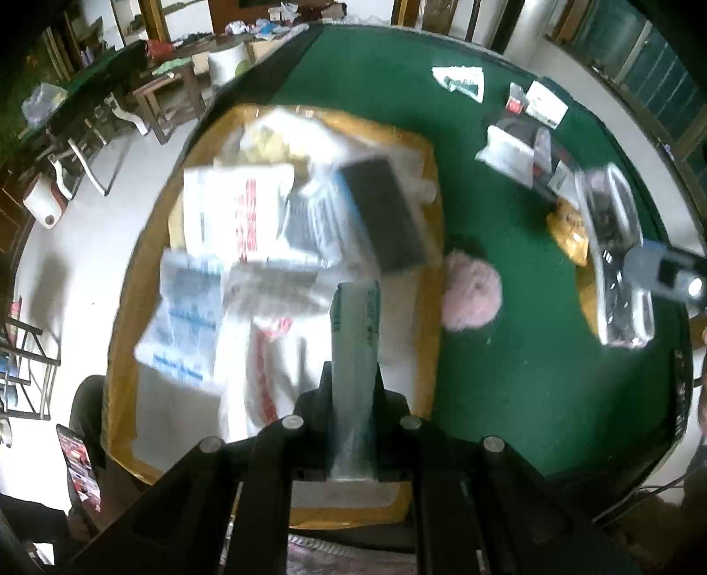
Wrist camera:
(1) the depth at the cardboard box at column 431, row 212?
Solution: about 18 cm
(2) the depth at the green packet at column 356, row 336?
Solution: about 10 cm
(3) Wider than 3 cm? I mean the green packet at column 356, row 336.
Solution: no
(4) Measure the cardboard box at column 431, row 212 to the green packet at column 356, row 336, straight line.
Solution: about 12 cm
